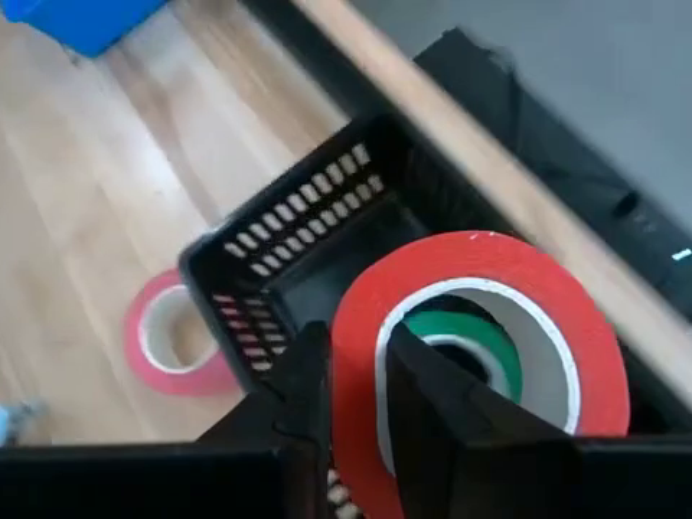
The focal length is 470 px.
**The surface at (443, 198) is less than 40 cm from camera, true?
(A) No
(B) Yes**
B

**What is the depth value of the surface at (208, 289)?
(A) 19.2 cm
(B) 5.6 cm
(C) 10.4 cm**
A

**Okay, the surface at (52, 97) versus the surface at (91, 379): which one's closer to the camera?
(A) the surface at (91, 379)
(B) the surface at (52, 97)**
A

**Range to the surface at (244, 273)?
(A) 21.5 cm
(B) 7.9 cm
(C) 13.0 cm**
A

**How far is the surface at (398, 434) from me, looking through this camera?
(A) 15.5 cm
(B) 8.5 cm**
B

